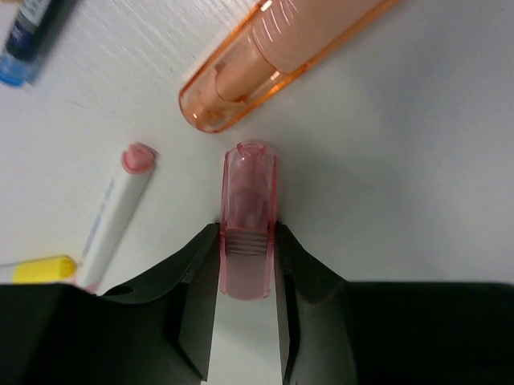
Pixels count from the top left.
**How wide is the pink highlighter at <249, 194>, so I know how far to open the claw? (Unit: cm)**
About 2.3 cm.

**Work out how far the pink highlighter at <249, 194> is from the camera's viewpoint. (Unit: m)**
About 0.130 m.

